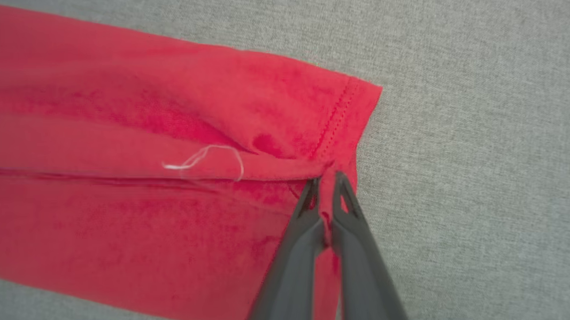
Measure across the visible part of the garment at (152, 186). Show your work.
True size: about 13.2 cm
Opposite edges: (130, 309), (179, 40)
Size in pixels = sqrt((179 - 130)^2 + (309 - 40)^2) = 273 px
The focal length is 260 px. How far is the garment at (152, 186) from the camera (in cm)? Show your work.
Depth = focal length * true size / size in pixels = 260 * 13.2 / 273 = 12.6 cm
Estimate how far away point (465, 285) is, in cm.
12.7
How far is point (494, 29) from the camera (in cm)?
14.6
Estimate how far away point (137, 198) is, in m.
0.122
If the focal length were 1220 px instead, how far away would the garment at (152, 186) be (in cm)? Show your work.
Depth = focal length * true size / size in pixels = 1220 * 13.2 / 273 = 59.0 cm
